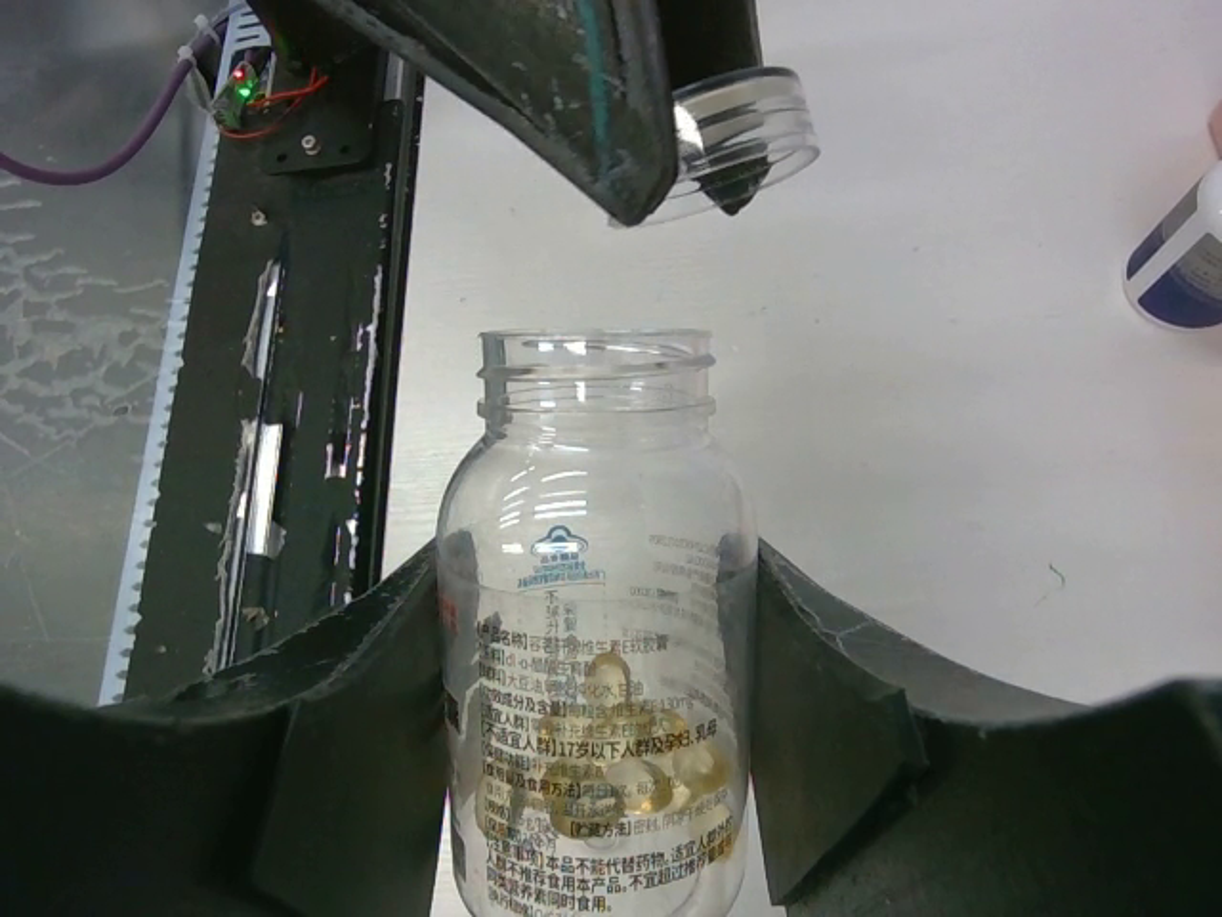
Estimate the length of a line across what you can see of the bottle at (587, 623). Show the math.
Real size ≈ 4.6 cm
Endpoints: (443, 623), (753, 623)
Size in pixels = 753 − 443 = 310 px
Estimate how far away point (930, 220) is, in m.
0.371
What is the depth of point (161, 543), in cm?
37.9
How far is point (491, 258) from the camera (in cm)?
40.5
